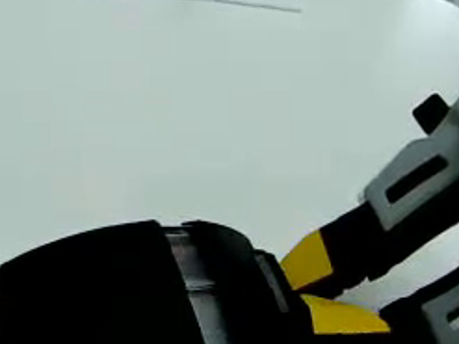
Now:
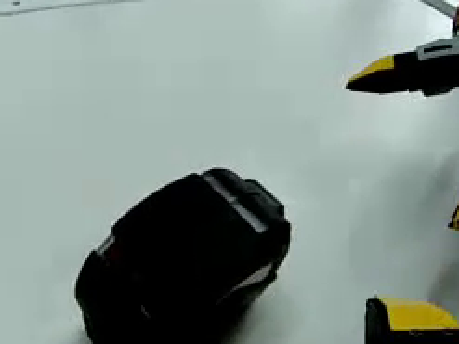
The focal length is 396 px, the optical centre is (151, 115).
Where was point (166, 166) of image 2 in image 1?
[200, 190]
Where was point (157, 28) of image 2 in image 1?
[251, 36]
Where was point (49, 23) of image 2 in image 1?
[133, 9]
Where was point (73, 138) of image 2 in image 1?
[104, 132]
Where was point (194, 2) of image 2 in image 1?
[302, 18]
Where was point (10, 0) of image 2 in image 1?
out of view
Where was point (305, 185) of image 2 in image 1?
hidden
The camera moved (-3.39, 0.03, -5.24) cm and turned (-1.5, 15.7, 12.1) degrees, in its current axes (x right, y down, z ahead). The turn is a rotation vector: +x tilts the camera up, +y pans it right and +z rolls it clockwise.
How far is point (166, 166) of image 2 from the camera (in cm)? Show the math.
In image 1: (200, 190)
Lens distortion: small
With the camera's turn undone = (200, 190) rotated by (1.5, -15.7, -12.1) degrees = (105, 179)
Disparity in x = 105 - 166 = -61 px
Pixels from centre = 105 - 151 = -46 px
Depth = (focal length · move right - pixels from centre · move ahead) / disparity = (396 · (-3.39) - (-46) · (-5.24)) / (-61) = (-1342.44 - 241.04) / (-61) = -1583.48 / (-61) = 26.0 cm
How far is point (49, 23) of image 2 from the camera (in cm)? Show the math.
In image 1: (133, 9)
Lens distortion: too large to triangulate
Depth by eye ≈ 43.0 cm
